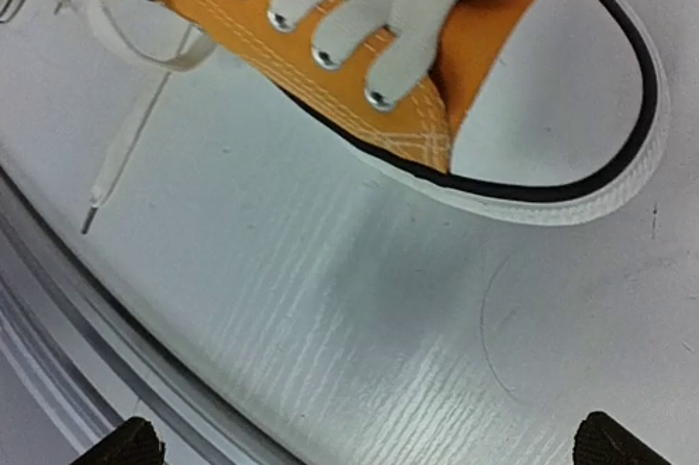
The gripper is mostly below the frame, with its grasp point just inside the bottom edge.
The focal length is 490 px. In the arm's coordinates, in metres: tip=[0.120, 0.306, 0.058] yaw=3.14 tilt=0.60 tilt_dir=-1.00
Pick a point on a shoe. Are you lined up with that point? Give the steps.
Shoe: at (480, 65)
Spot straight below the gripper: (442, 363)
Error right in the picture ≈ 0.019 m
Error up in the picture ≈ 0.084 m
Picture right, in the arm's axes = (cos(yaw), sin(yaw)) = (cos(3.14), sin(3.14)) = (-1.000, 0.002)
Picture up, in the arm's axes = (-sin(yaw), cos(yaw)) = (-0.002, -1.000)
Move = error right × picture right + error up × picture up = 0.019 × (-1.000, 0.002) + 0.084 × (-0.002, -1.000) = (-0.019, -0.084) m
New position = tip + move = (0.120, 0.306) + (-0.019, -0.084) = (0.101, 0.222) m
Distance to move = √((-0.019)² + (-0.084)²) = 0.086 m
Lined up (within 0.02 m)? 0.086 ≥ 0.02, so no
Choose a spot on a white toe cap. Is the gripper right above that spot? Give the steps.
White toe cap: at (554, 111)
Spot straight below the gripper: (442, 363)
Error right in the picture ≈ 0.037 m
Error up in the picture ≈ 0.080 m
Picture right, in the arm's axes = (cos(yaw), sin(yaw)) = (cos(3.14), sin(3.14)) = (-1.000, 0.002)
Picture up, in the arm's axes = (-sin(yaw), cos(yaw)) = (-0.002, -1.000)
Move = error right × picture right + error up × picture up = 0.037 × (-1.000, 0.002) + 0.080 × (-0.002, -1.000) = (-0.037, -0.080) m
New position = tip + move = (0.120, 0.306) + (-0.037, -0.080) = (0.083, 0.226) m
Distance to move = √((-0.037)² + (-0.080)²) = 0.088 m
Lined up (within 0.02 m)? 0.088 ≥ 0.02, so no
